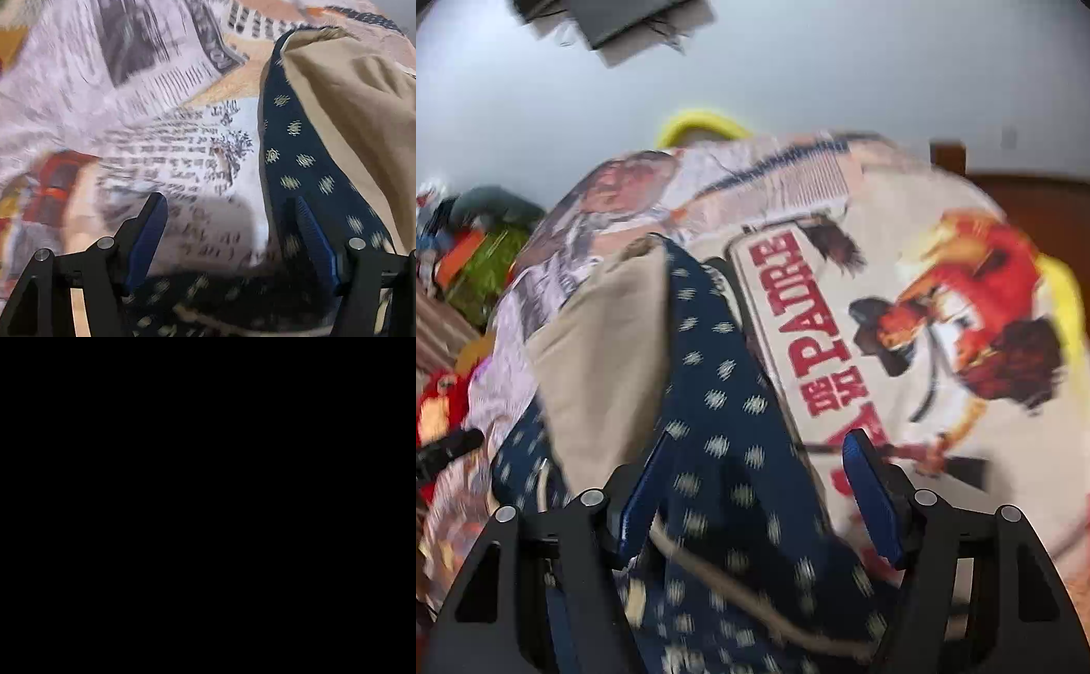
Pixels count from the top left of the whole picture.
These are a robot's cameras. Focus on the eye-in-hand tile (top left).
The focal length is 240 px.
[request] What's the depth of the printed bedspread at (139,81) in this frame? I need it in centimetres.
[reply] The printed bedspread at (139,81) sits about 22.5 centimetres away.
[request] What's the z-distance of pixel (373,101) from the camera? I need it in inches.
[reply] The camera is 5.1 inches from pixel (373,101).
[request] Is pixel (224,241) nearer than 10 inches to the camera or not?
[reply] Yes
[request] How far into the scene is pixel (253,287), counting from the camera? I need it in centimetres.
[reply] Roughly 14.6 centimetres.
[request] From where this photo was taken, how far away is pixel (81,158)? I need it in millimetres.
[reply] Its depth is about 177 millimetres.
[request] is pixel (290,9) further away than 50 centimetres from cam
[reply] No
